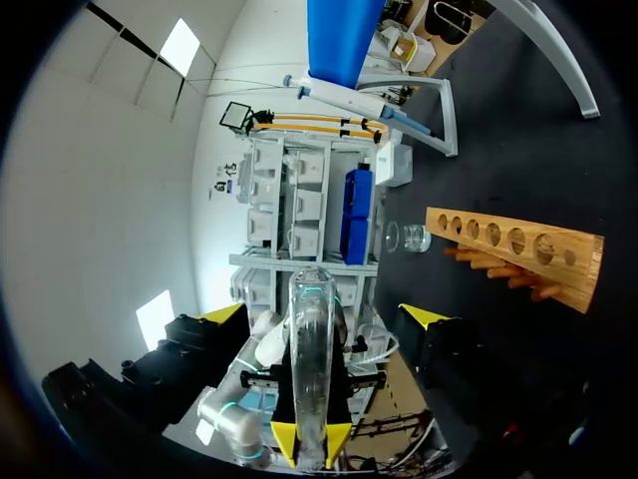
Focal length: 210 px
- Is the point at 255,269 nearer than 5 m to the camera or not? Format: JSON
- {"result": true}
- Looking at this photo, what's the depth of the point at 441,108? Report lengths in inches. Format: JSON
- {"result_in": 13.0}
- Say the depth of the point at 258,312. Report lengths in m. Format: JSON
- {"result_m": 2.011}
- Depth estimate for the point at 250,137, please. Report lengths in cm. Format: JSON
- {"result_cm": 167.8}
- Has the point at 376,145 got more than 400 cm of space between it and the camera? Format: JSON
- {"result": false}
